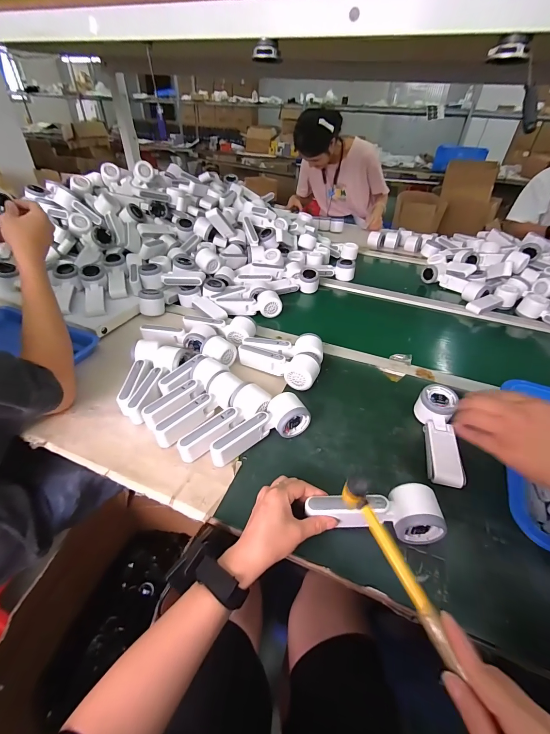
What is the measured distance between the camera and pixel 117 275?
0.81 m

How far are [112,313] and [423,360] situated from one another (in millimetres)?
861

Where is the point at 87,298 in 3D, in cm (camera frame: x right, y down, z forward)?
(-44.4, -16.1, 73.4)

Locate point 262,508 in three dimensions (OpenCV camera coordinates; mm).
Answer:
(-15, 166, 366)

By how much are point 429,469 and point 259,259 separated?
73.4 centimetres

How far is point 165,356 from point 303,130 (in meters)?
1.30

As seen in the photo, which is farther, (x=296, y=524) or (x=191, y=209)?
(x=191, y=209)

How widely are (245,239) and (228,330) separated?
0.48 metres

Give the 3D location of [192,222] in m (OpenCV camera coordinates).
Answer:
(-0.260, -0.454, 0.978)

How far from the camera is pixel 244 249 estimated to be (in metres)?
1.00

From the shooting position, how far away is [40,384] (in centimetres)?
45.1

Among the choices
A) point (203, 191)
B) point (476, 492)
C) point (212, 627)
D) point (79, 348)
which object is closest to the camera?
point (212, 627)

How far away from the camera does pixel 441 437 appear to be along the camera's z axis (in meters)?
0.48

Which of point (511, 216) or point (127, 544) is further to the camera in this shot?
point (511, 216)

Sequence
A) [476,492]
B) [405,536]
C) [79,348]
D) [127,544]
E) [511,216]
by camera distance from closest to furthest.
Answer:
[405,536] < [476,492] < [79,348] < [127,544] < [511,216]

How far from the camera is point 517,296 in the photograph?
0.87 meters

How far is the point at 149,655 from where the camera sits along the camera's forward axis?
0.29 metres

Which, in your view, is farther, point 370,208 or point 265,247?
point 370,208

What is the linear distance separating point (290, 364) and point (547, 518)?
17.09 inches

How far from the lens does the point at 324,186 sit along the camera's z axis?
162.2cm

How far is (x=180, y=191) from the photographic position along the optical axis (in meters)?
1.05

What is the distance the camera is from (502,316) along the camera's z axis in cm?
83.6

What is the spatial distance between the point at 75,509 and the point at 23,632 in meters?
0.28
